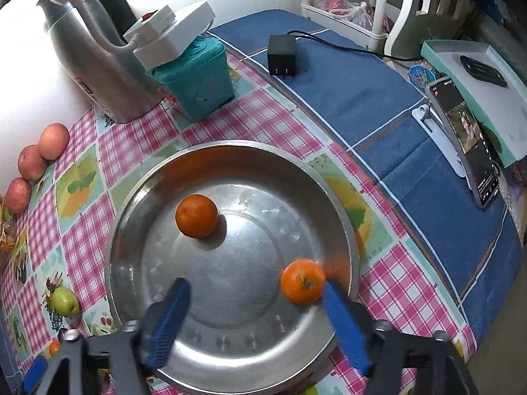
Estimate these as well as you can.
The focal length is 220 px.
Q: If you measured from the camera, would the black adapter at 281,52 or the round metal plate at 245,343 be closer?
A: The round metal plate
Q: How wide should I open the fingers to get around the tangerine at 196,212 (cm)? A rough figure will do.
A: 4 cm
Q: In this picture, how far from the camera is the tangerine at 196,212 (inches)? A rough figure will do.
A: 8 in
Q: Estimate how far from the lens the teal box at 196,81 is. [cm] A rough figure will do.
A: 20 cm
